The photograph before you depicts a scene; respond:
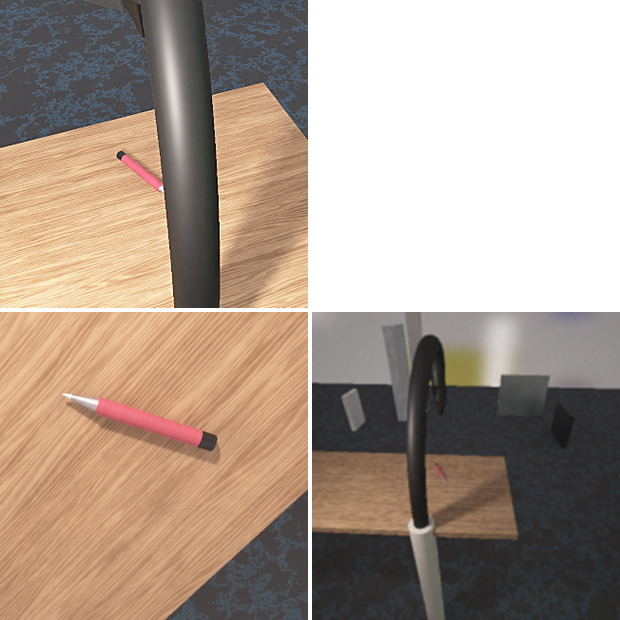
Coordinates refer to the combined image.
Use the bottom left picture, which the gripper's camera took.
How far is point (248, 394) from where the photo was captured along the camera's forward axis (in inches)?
15.71

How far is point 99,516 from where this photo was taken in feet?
1.39

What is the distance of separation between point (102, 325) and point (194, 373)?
0.309 ft

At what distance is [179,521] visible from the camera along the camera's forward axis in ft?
1.41

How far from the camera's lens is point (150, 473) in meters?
0.41

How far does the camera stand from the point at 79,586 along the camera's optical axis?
445mm

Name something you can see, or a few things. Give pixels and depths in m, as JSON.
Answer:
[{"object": "marker", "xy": [146, 421], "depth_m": 0.383}]

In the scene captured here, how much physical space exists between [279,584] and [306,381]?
1.15 meters

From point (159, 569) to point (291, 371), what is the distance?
0.24 m

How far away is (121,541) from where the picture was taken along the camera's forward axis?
1.421 ft

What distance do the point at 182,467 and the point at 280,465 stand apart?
0.313 ft

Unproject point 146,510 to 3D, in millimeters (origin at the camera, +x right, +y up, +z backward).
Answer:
(-8, -45, -425)

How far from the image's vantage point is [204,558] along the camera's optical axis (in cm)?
44.5

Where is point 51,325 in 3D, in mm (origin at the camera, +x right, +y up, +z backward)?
(-92, 125, -368)

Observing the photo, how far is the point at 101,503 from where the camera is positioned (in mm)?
420
